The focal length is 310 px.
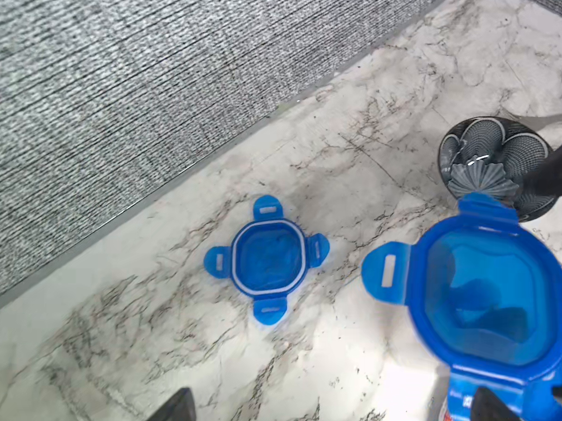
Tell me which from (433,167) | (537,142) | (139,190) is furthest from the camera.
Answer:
(139,190)

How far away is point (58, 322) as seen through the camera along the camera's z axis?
0.325 meters

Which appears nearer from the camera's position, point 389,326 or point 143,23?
point 389,326

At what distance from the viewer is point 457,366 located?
135mm

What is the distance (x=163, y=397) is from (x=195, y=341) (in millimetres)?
48

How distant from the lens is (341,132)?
0.382 m

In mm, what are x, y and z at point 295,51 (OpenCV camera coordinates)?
(22, -189, 406)

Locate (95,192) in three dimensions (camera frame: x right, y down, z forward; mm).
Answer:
(-196, -17, 370)

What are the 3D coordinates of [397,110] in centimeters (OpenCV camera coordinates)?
(15.1, -11.9, 38.6)

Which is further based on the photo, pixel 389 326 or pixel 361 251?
pixel 361 251

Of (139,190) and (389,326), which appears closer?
(389,326)

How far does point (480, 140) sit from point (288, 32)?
0.823 feet

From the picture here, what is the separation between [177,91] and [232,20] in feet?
0.296

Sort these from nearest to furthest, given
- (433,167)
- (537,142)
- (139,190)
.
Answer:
(537,142) < (433,167) < (139,190)

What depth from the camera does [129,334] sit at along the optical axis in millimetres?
309

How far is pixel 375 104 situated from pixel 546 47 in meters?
0.263

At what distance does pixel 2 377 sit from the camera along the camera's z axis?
309 millimetres

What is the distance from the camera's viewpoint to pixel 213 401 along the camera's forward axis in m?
0.272

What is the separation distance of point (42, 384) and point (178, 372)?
119 mm

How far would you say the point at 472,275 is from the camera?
0.151 m

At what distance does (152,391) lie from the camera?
0.283 metres

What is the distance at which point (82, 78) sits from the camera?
30.7 centimetres
